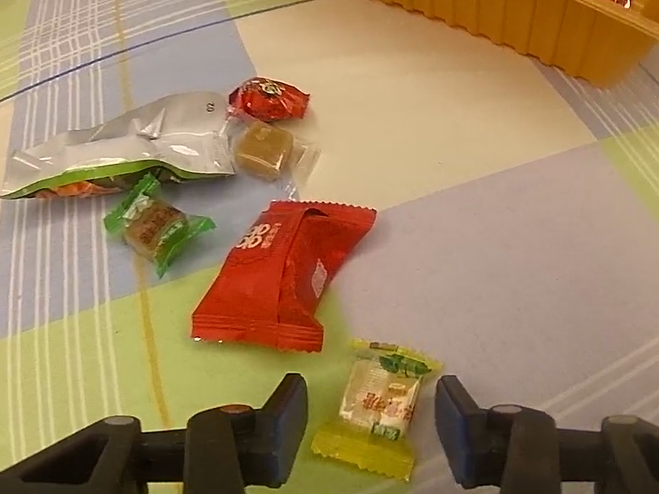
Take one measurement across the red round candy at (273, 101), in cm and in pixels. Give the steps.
Physical size ≈ 3.7 cm
Opposite edges: (231, 92), (307, 109)
Size in pixels = √((307 − 231)² + (109 − 92)²) = 78 px
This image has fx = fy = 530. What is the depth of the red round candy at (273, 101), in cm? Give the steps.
Distance = focal length × physical size ÷ size in pixels = 530 × 3.7 ÷ 78 = 25.1 cm
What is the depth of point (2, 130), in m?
0.25
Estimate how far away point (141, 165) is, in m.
0.20
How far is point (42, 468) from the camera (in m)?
0.07
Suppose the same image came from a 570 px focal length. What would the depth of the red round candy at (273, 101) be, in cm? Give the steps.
Distance = focal length × physical size ÷ size in pixels = 570 × 3.7 ÷ 78 = 27.0 cm
